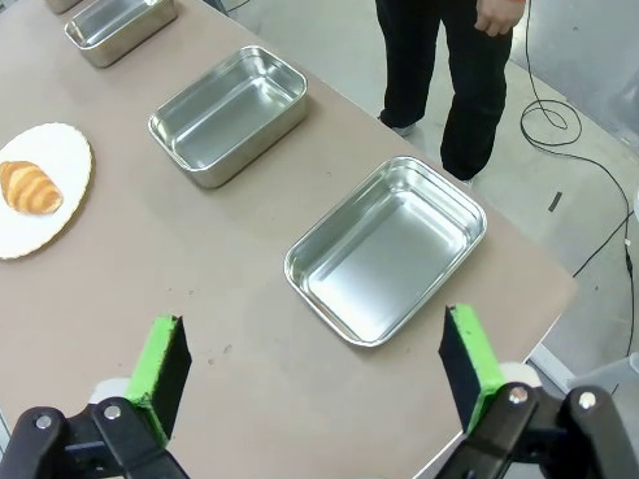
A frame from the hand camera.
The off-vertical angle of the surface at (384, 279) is 89°.
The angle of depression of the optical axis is 65°.
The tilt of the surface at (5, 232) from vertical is 83°.
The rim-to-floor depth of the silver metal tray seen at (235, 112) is 49 millimeters.
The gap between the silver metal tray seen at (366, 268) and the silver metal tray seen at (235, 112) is 127 millimeters.
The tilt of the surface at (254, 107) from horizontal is 3°.
